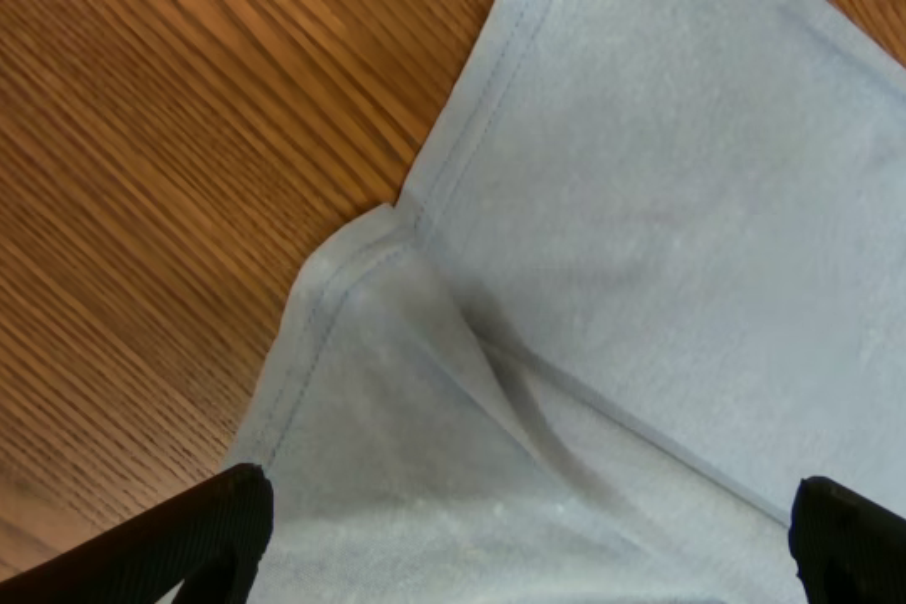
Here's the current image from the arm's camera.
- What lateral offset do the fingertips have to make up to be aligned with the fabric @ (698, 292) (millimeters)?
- Right 58 millimeters
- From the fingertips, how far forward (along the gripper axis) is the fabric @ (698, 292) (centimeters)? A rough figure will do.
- 10 centimeters
